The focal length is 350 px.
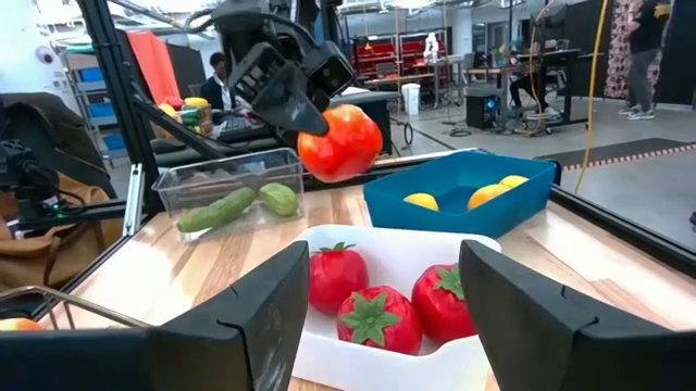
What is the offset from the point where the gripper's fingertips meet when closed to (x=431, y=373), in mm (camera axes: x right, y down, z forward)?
(42, 95, 118)

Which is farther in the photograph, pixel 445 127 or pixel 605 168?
pixel 445 127

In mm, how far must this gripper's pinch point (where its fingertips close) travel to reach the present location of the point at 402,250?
250

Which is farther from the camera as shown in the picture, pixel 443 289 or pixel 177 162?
pixel 177 162

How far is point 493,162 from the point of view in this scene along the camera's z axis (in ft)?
2.087

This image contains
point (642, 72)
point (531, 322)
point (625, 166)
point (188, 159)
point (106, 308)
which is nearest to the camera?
point (531, 322)

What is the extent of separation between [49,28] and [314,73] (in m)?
3.750

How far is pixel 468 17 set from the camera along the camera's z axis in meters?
4.546

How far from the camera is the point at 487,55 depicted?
440.1cm

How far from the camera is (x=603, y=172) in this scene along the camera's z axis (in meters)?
2.948

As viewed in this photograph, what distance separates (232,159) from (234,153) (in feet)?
0.406

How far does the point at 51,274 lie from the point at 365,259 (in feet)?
3.945

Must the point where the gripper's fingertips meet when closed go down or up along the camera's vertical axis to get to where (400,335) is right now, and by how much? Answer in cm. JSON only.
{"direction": "down", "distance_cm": 8.4}

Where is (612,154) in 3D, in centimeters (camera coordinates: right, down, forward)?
(243.8, -38.8, 325.5)

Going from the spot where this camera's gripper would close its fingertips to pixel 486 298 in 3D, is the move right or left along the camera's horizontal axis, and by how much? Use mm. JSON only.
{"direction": "right", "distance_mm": 24}

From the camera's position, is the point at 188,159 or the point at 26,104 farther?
the point at 26,104

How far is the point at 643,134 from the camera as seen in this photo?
12.332 feet

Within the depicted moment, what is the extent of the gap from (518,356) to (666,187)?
334.8 centimetres

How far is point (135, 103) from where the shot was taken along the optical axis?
0.650m

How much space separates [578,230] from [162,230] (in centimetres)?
67.0

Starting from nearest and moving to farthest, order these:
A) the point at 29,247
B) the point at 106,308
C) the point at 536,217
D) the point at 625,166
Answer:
the point at 106,308
the point at 536,217
the point at 29,247
the point at 625,166

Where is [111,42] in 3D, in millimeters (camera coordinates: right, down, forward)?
(-411, -266, 607)

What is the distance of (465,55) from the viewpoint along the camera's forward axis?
15.288ft

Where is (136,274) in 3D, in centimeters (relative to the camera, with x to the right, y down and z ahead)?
(-30.6, 11.2, 50.7)

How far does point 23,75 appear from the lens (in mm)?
2747

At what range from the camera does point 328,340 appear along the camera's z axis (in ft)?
0.825

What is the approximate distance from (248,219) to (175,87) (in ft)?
8.969
